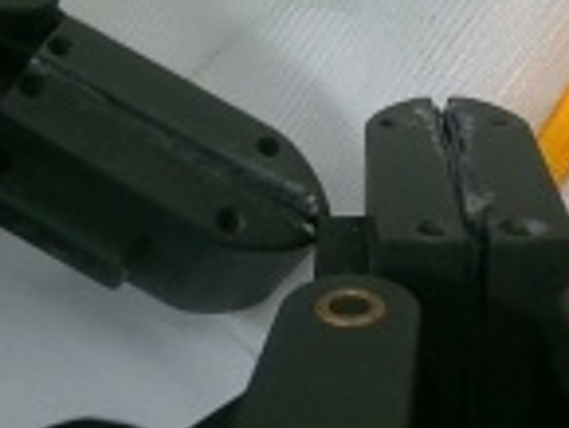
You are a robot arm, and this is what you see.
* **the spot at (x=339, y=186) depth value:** 11cm
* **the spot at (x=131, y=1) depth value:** 15cm
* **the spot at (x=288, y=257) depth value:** 10cm
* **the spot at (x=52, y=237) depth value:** 10cm
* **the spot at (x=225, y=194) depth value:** 10cm
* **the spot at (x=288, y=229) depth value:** 10cm
